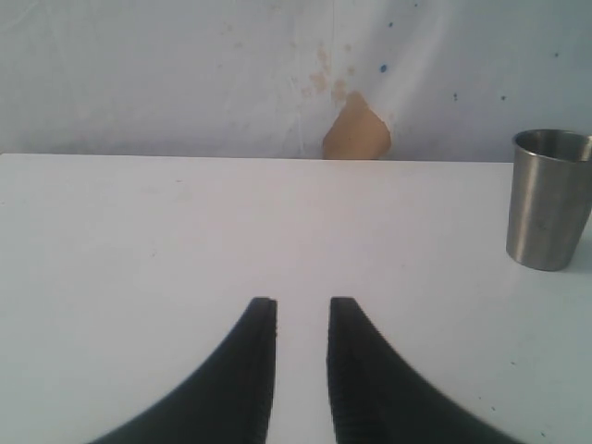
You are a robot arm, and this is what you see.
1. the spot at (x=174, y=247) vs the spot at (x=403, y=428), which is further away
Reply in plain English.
I'd go with the spot at (x=174, y=247).
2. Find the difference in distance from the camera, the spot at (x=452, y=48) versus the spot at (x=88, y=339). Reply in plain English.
It's 278mm farther away.
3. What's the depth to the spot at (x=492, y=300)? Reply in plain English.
Depth: 411mm.
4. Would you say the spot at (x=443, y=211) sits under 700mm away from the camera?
Yes.
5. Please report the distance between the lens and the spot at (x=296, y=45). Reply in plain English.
It's 672mm away.
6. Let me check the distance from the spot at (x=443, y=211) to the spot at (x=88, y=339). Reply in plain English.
Approximately 410mm.
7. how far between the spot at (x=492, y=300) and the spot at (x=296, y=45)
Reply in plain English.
447mm
